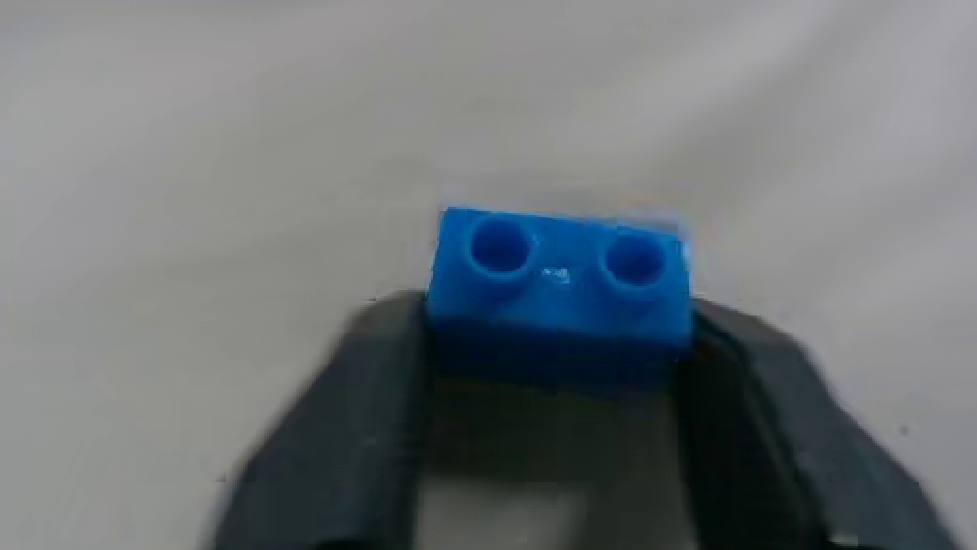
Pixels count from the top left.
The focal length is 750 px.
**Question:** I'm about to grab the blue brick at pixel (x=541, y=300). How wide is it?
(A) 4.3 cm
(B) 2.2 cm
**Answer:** B

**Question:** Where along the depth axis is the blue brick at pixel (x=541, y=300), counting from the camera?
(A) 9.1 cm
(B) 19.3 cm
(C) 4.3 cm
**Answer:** A

